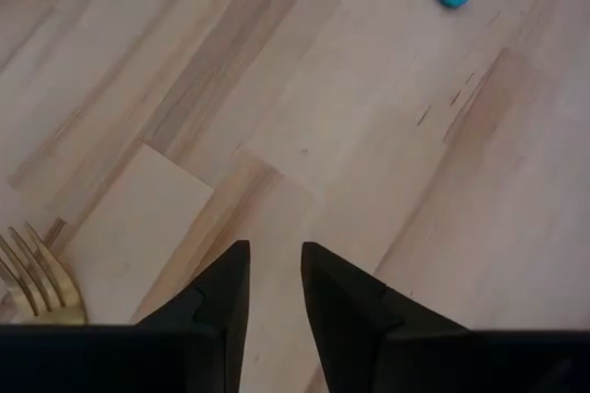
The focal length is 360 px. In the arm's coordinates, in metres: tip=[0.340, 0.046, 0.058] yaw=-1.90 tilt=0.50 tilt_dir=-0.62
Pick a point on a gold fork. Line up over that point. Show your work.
Gold fork: at (32, 276)
Going straight down, the gripper lands at: (249, 255)
Error right in the picture ≈ -0.101 m
Error up in the picture ≈ -0.008 m
Picture right, in the arm's axes = (cos(yaw), sin(yaw)) = (cos(-1.90), sin(-1.90)) = (-0.323, -0.946)
Picture up, in the arm's axes = (-sin(yaw), cos(yaw)) = (0.946, -0.323)
Move = error right * picture right + error up * picture up = -0.101 * (-0.323, -0.946) + (-0.008) * (0.946, -0.323) = (0.025, 0.098) m
Goal = tip + move = (0.340, 0.046) + (0.025, 0.098) = (0.365, 0.144) m
Length of the move = sqrt(0.025^2 + 0.098^2) = 0.101 m
Lined up already (within 0.02 m)? 0.101 >= 0.02, so no
